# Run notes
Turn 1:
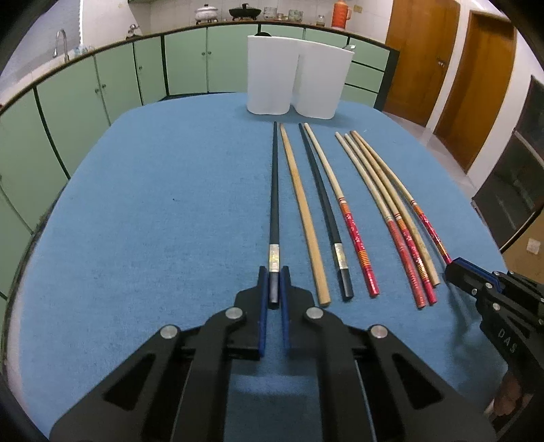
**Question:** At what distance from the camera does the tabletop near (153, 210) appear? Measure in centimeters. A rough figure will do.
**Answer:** The tabletop near (153, 210) sits about 16 cm away.

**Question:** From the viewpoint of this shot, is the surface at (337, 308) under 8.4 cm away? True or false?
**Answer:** false

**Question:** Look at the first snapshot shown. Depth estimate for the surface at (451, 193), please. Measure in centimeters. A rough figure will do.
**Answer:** It's about 22 cm away.

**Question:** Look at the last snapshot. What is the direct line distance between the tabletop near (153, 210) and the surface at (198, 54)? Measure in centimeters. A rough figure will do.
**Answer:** Somewhere around 201 cm.

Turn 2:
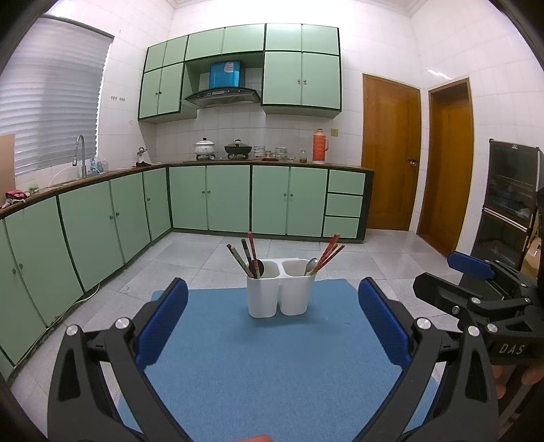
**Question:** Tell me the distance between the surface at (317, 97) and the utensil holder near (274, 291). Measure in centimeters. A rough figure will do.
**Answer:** Just about 195 cm.

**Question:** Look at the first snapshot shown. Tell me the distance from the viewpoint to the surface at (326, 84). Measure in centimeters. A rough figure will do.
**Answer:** It's 25 cm away.

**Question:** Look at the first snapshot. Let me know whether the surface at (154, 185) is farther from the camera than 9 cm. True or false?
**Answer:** true

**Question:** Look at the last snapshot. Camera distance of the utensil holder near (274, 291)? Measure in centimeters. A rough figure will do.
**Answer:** Roughly 43 cm from the viewpoint.

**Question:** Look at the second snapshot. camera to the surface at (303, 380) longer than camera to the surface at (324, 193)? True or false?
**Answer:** false

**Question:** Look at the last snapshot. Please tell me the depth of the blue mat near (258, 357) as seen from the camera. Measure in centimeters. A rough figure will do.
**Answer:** It's 34 cm away.

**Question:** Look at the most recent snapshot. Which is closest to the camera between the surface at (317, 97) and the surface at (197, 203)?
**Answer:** The surface at (317, 97), it seems.

